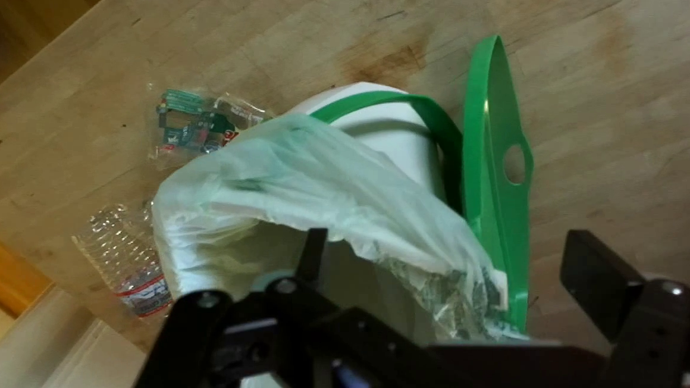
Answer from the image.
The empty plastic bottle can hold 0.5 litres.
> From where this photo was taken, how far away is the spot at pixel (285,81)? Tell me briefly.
About 16.0 inches.
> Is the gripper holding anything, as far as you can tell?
It's hard to tell from this view
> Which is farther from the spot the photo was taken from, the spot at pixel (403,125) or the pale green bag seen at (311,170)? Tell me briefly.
The spot at pixel (403,125) is further.
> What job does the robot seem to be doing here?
Putting trash into a bin
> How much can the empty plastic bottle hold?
0.5 litres
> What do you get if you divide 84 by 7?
84 divided by 7 is 12.
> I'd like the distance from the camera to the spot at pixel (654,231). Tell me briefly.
Depth: 17.1 inches.
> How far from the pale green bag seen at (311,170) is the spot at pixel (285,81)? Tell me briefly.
Roughly 8.7 inches in a straight line.
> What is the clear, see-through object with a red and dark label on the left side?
It is a clear plastic bottle.
